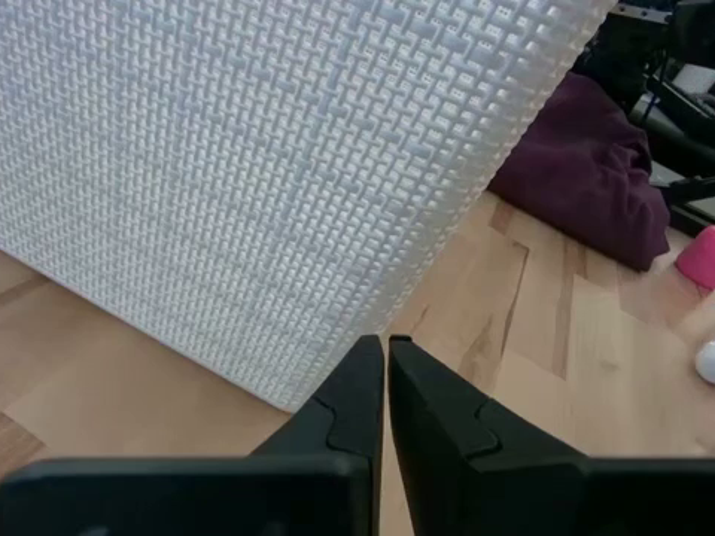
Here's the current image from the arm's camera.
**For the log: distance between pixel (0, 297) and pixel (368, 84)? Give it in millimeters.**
169 mm

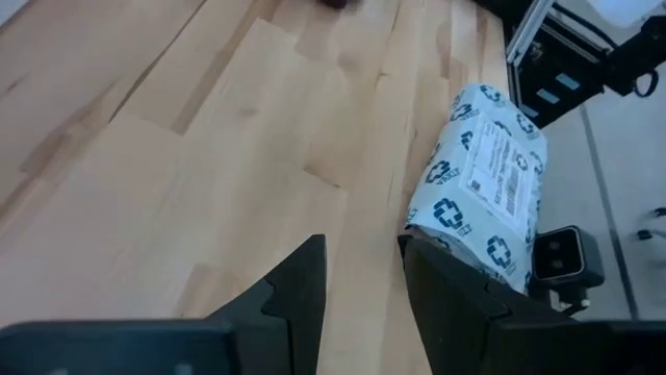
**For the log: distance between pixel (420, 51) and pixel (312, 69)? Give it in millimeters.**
173 mm

